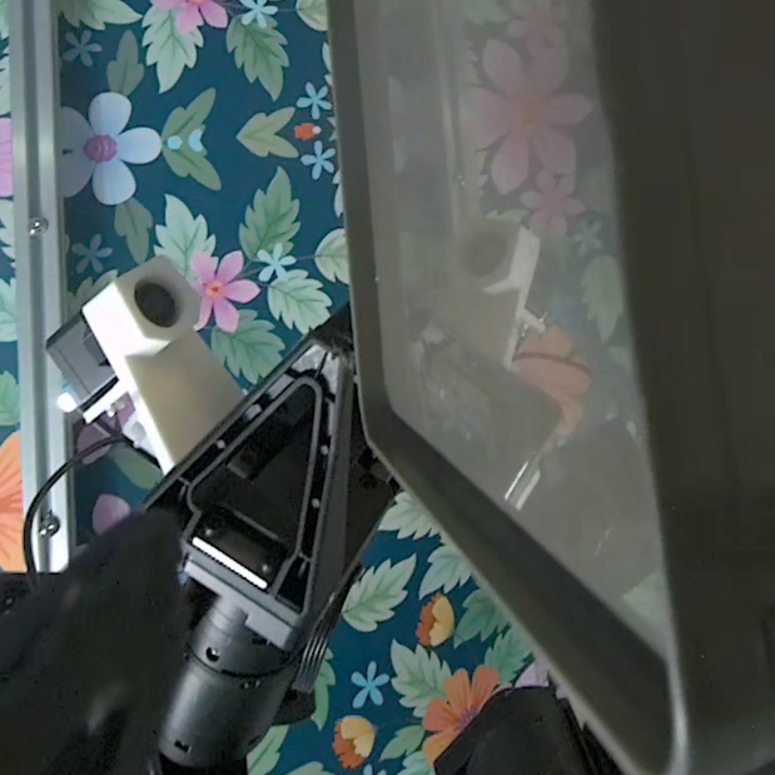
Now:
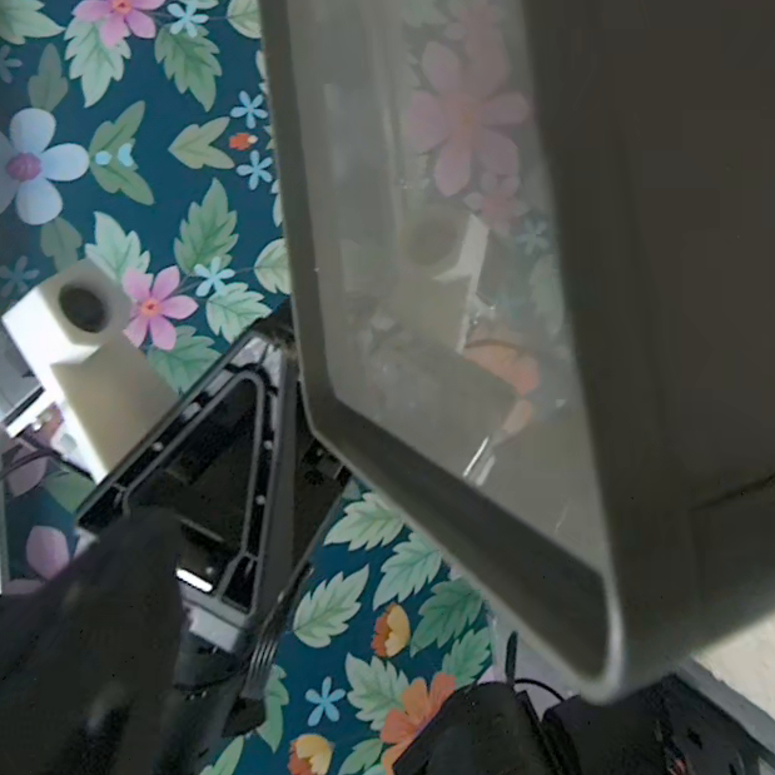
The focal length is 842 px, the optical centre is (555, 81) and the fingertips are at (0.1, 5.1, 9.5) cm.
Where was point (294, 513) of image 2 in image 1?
[347, 518]
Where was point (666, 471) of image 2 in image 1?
[732, 516]
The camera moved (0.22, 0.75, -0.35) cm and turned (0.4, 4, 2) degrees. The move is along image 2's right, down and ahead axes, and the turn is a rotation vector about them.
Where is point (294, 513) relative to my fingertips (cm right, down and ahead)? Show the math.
In image 1: (347, 518)
Lens distortion: small
Corrected for the turn = (347, 518) rotated by (-0.4, -4, -2) degrees = (299, 542)
Disparity in y = 542 - 513 = 29 px
Pixels from centre = 542 - 81 = 461 px
Depth = (focal length * move down - pixels from centre * move ahead) / disparity = (842 * 0.75 - 461 * (-0.35)) / 29 = (631.5 - (-161.35)) / 29 = 792.85 / 29 = 27.3 cm
Right of the camera: about -8.5 cm
Down from the camera: about 13.2 cm
From the fingertips = (right, down, depth) - fingertips = (-8.5, 13.2, 27.3) - (0.1, 5.1, 9.5) = (-8.6, 8.1, 17.8) cm
Between the fingers? no
